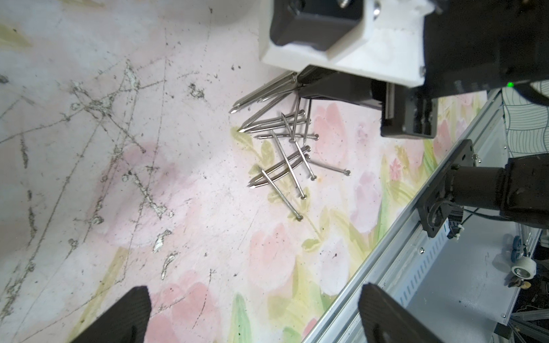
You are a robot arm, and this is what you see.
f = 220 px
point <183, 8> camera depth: 6.4in.
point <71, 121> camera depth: 5.1in.
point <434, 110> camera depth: 6.3in.
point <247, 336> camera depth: 8.3in.
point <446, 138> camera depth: 16.7in.
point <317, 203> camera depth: 10.0in.
